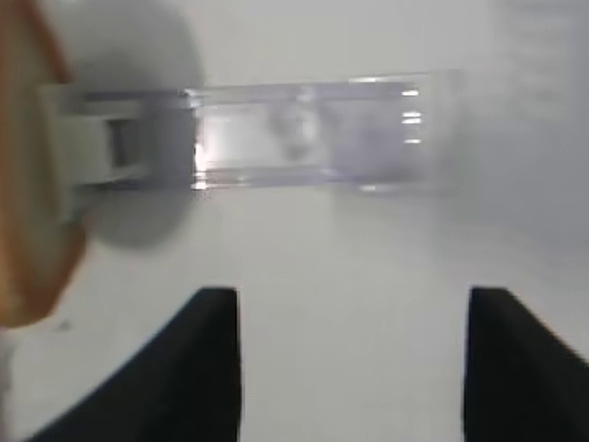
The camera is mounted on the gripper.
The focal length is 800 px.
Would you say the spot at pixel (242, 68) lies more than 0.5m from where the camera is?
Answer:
No
